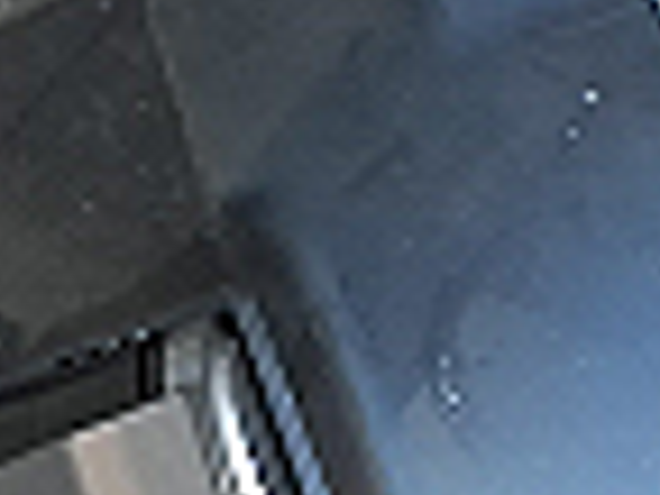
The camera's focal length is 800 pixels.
* **pixel <600, 307> distance from viewpoint:** 41.4 cm
* **camera depth of pixel <426, 224>:** 43.8 cm
* **range to pixel <572, 325>:** 41.7 cm
* **pixel <536, 178> distance from viewpoint:** 42.3 cm
* **range to pixel <508, 206>:** 42.9 cm
* **pixel <453, 197> camera range:** 43.7 cm
* **measured distance pixel <536, 178> to pixel <545, 261>:** 4.1 cm
